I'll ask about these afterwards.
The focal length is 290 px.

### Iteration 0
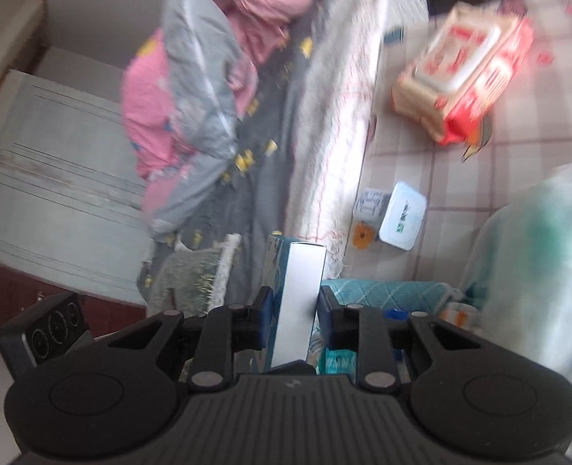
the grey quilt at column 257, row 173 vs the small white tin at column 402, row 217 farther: The grey quilt.
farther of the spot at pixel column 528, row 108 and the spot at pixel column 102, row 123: The spot at pixel column 102, row 123.
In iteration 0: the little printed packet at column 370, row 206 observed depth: 314mm.

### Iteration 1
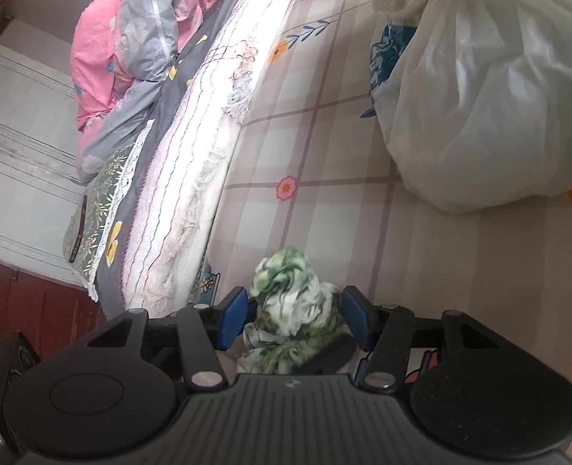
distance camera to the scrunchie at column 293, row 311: 124mm.
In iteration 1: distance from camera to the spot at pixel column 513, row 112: 72mm.
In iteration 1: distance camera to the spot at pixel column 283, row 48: 305mm.
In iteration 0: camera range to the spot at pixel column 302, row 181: 430mm.
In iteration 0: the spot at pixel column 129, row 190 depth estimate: 2450mm.
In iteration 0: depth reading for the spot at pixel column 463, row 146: 279mm.
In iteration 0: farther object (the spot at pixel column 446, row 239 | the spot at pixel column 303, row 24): The spot at pixel column 303, row 24.
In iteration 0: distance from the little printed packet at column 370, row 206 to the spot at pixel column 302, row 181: 142mm.
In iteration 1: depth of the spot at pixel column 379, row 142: 184mm.
